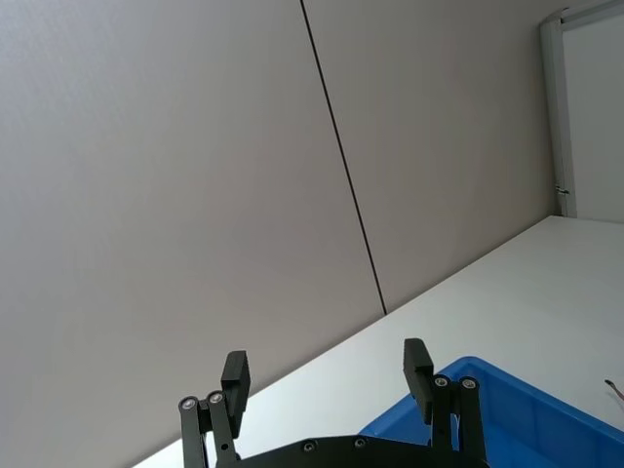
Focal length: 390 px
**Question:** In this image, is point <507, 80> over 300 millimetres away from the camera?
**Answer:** yes

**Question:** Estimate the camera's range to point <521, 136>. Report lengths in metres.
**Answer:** 0.698 metres

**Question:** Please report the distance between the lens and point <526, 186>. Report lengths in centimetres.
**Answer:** 72.6 centimetres

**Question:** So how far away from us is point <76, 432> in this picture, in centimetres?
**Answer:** 42.5 centimetres

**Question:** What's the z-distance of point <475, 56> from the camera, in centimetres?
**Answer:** 61.9 centimetres

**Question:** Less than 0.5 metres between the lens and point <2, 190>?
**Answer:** yes

